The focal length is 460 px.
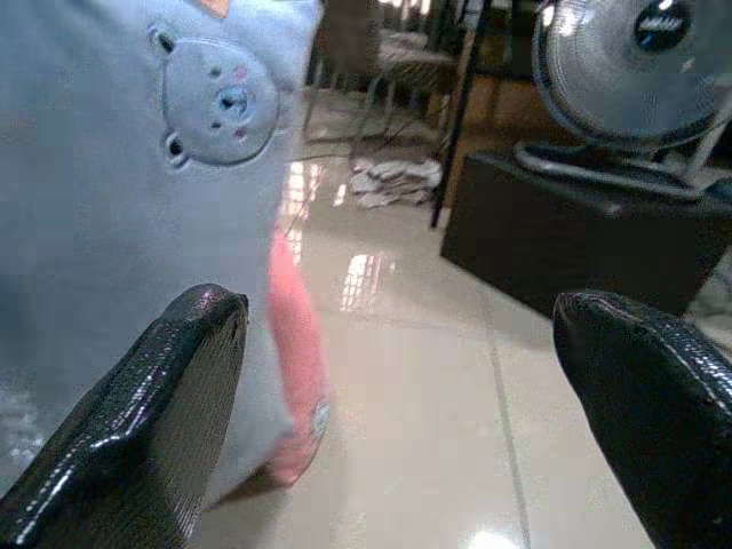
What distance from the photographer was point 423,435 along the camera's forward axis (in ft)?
2.521

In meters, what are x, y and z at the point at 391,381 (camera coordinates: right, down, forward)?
(0.051, 0.201, 0.852)

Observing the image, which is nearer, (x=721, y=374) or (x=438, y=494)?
(x=721, y=374)

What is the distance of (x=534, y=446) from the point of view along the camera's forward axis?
2.550 ft

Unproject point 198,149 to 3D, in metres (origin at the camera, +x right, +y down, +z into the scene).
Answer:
(-0.105, -0.077, 0.293)

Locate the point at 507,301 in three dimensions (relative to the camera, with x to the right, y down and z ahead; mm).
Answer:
(338, 70, 1097)

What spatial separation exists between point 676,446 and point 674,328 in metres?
0.018

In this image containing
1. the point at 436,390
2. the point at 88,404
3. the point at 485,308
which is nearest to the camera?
the point at 88,404

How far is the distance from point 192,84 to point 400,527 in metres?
0.607

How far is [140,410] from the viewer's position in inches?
2.37

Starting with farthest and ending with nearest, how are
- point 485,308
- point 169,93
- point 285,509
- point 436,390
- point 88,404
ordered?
point 485,308
point 436,390
point 285,509
point 169,93
point 88,404

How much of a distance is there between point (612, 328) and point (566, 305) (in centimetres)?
1.8

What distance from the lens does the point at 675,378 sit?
6.6 centimetres

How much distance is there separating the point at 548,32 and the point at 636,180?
0.360 metres

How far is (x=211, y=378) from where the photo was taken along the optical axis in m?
0.079

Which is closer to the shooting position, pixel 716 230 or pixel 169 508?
pixel 169 508

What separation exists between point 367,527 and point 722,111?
1.002 m

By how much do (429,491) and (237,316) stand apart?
684mm

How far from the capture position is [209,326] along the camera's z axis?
0.077 metres

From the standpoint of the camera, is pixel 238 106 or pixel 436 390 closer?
pixel 238 106

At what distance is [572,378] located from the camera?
3.83 inches

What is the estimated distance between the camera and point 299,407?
2.044 feet

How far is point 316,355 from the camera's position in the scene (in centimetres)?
66.0
